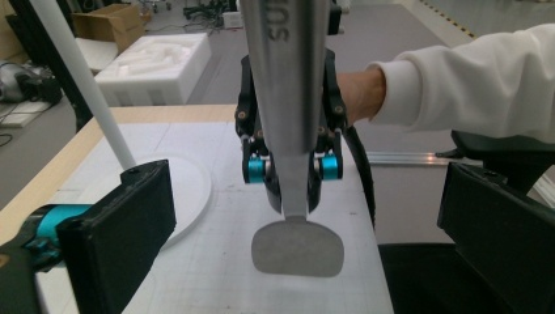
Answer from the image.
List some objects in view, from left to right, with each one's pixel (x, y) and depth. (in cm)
1. white foam block: [15, 115], 179.0 cm
2. white foam block: [98, 55], 211.8 cm
3. brown cardboard box: [121, 24], 225.4 cm
4. white foam block: [159, 69], 186.9 cm
5. white round plate: [191, 186], 45.0 cm
6. black chair: [500, 258], 8.1 cm
7. black chair: [522, 160], 43.0 cm

